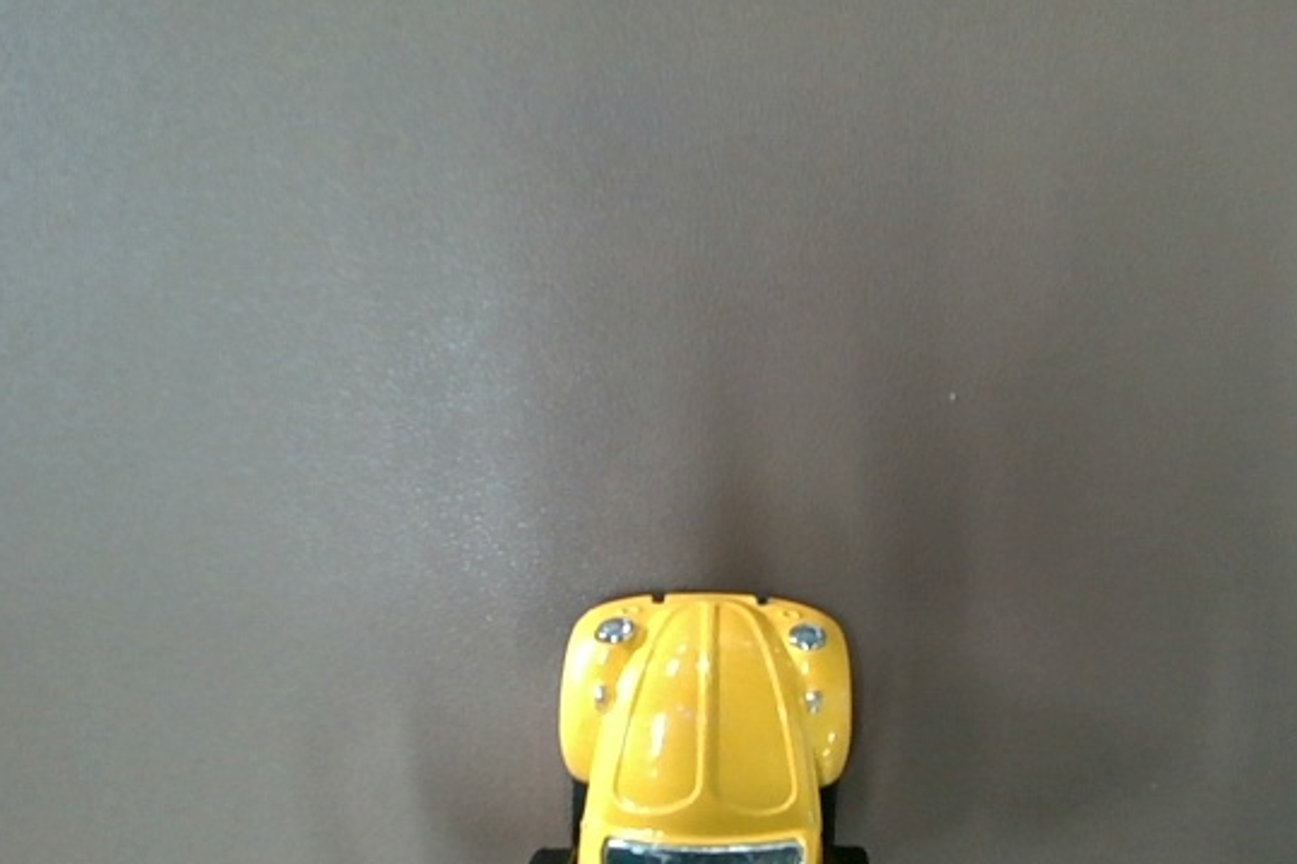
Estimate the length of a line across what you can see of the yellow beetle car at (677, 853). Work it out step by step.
Real span: about 3.7 cm
Endpoints: (578, 853), (821, 853)
Span in pixels = 821 - 578 = 243 px
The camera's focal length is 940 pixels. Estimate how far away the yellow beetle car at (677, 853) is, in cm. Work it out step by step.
Distance = focal length * real span / span in pixels = 940 * 3.7 / 243 = 14.3 cm
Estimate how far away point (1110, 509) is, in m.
0.167
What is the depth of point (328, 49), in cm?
15.3
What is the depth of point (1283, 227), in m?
0.163
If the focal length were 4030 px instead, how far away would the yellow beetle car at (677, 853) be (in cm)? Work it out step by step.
Distance = focal length * real span / span in pixels = 4030 * 3.7 / 243 = 61.4 cm
